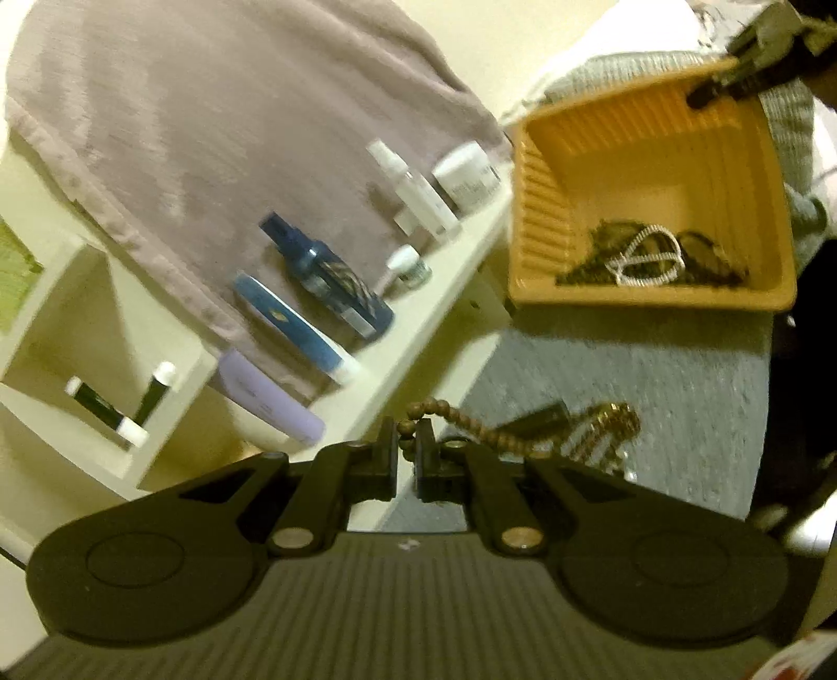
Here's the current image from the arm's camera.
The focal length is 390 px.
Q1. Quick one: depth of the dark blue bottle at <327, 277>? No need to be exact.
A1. About 33 cm from the camera.

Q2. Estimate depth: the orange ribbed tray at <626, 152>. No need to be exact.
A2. The depth is 33 cm.

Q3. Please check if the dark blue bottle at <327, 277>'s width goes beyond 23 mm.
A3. Yes.

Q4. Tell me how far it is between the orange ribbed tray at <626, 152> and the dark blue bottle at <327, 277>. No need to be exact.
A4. I'd say 33 cm.

